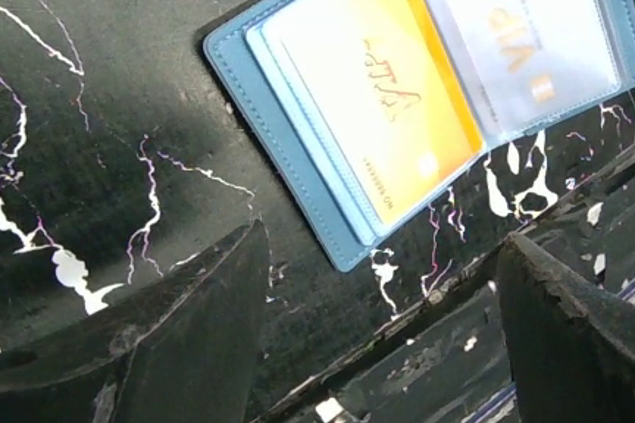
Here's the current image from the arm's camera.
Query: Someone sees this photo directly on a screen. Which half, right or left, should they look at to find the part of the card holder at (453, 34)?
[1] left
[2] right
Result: 2
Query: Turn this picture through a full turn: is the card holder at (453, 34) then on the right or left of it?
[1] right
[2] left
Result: 1
